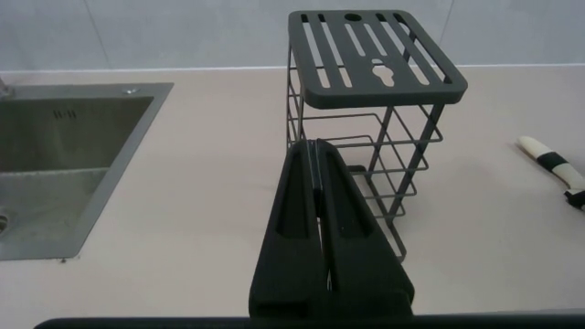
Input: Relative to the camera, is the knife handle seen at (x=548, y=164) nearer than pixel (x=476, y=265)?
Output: no
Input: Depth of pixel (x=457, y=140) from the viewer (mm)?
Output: about 484mm
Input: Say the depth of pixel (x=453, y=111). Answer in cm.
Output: about 55.4cm
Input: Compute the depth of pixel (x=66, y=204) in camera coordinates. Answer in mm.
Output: about 553mm
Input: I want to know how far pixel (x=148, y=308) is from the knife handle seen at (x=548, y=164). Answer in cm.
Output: about 54.5cm
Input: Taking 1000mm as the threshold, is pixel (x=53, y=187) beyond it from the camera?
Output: no
